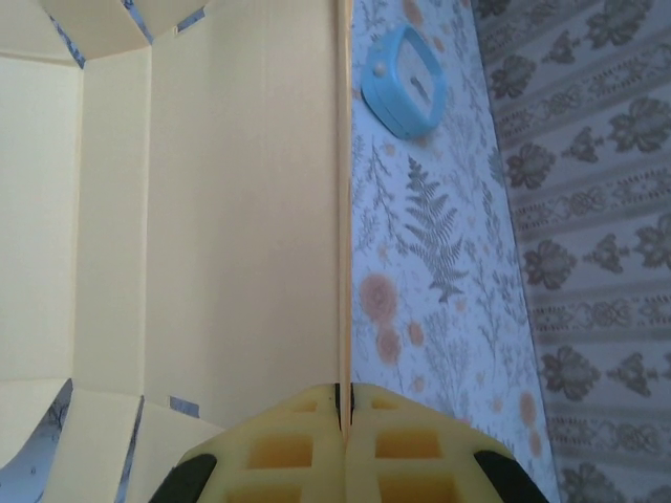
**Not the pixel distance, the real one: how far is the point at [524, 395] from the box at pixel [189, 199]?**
46.3 centimeters

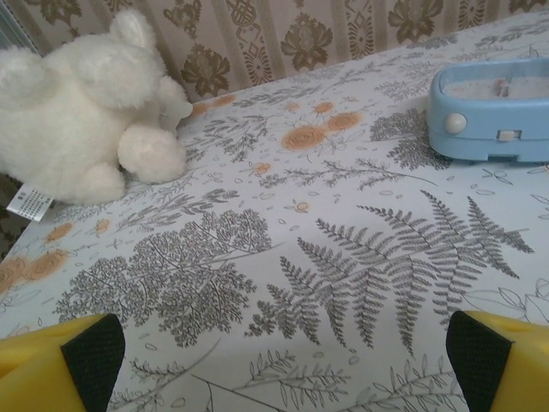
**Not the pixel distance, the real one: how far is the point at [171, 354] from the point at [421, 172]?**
20.0 centimeters

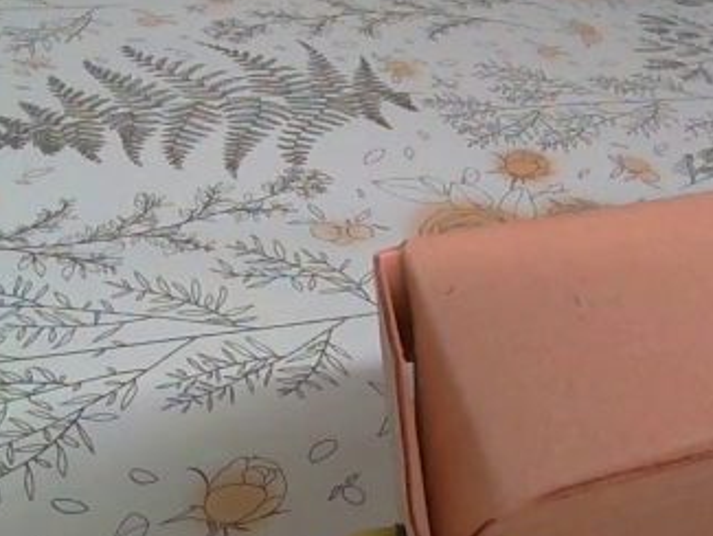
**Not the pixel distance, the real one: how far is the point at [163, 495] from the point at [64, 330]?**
5.8 centimeters

